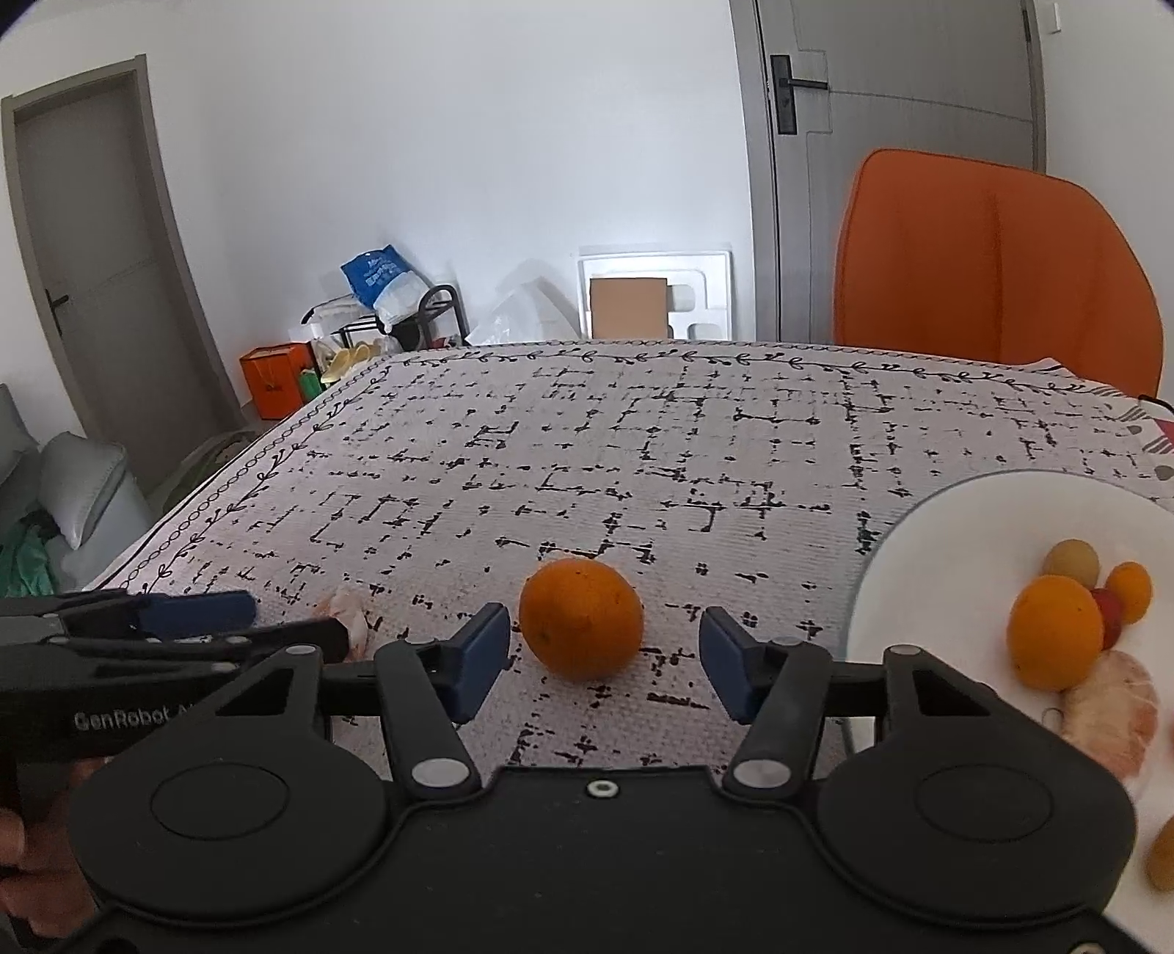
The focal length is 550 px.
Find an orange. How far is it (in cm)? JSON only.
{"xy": [580, 617], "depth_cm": 16.9}
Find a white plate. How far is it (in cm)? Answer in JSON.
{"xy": [943, 581], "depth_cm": 16.5}
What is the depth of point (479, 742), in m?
0.17
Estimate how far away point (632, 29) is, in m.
1.15
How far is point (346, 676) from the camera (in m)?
0.08
